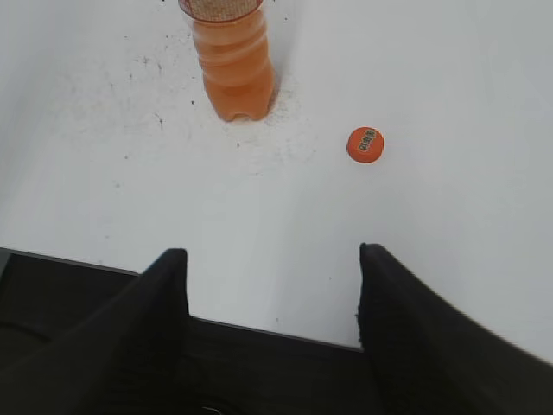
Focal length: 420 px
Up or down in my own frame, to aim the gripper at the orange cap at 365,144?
Down.

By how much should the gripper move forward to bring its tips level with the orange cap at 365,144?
22.4 centimeters.

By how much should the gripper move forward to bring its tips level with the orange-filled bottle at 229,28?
20.0 centimeters.

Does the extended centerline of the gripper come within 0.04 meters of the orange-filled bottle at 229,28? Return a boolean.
False

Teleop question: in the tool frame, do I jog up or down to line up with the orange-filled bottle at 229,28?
Up.

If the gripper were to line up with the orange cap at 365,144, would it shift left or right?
Right.

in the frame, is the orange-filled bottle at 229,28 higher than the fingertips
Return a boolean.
True.

